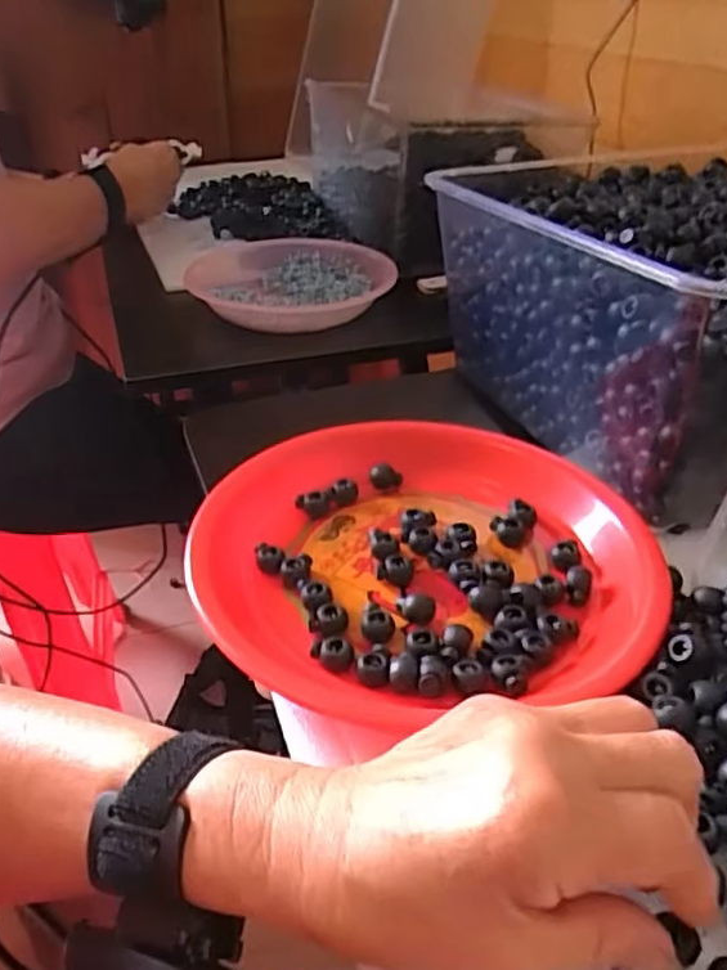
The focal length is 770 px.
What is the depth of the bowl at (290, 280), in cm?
74.0
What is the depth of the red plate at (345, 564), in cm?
40.3
